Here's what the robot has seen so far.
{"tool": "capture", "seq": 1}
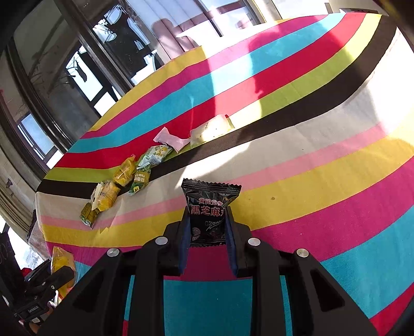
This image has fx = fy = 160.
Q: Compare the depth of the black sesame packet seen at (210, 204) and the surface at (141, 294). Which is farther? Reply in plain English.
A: Looks like the black sesame packet seen at (210, 204).
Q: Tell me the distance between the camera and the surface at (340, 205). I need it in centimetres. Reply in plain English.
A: Maybe 9.7 cm.
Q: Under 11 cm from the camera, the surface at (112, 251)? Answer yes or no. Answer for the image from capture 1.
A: Yes
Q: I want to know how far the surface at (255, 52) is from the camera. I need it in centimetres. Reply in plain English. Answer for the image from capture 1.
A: Close to 26.2 cm.
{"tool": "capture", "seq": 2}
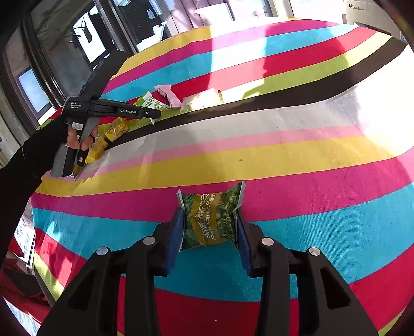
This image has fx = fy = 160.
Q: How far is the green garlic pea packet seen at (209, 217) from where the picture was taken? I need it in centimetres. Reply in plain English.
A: Depth: 10.9 cm.
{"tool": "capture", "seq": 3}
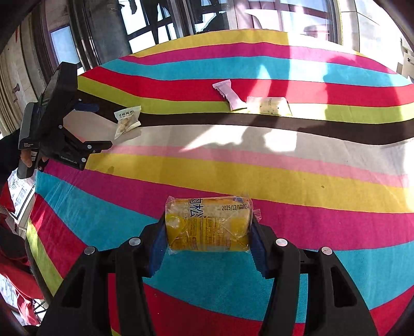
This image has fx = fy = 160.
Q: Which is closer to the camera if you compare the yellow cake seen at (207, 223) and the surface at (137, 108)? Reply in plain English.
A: the yellow cake seen at (207, 223)
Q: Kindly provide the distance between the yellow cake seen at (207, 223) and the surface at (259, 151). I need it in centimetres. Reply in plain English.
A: I'd say 13.2 cm.
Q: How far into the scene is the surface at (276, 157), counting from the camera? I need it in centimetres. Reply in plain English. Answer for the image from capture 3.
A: The depth is 18.1 cm.
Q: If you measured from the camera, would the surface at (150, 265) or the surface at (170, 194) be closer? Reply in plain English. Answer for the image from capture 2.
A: Should be the surface at (150, 265).
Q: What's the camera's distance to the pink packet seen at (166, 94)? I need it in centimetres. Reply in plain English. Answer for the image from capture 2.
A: 31.8 cm from the camera.
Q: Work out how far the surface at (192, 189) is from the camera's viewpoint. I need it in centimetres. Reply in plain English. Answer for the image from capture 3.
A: Its depth is about 17.0 cm.
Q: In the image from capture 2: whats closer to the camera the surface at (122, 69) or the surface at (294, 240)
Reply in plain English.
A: The surface at (294, 240) is closer.
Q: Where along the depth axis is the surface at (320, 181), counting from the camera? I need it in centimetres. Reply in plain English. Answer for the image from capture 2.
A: The surface at (320, 181) sits about 12.1 cm away.
